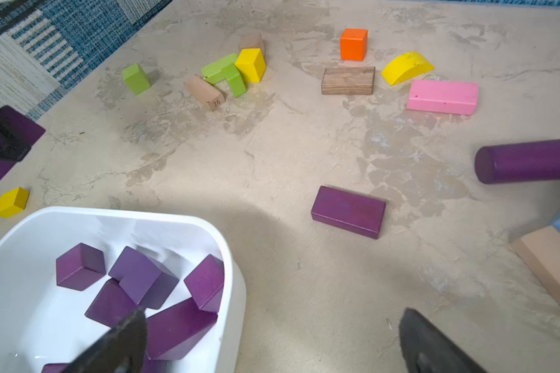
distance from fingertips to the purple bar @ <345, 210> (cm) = 15
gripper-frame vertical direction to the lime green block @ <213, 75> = up
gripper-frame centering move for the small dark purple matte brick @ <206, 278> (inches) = 2 left, then 3 down
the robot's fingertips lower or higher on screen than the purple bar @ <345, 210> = lower
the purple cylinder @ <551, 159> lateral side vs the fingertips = right
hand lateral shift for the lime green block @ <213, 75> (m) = 0.09 left
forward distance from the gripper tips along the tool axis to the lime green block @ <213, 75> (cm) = 34
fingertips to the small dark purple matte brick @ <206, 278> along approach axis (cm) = 9
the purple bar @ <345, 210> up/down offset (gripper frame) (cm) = 3 down
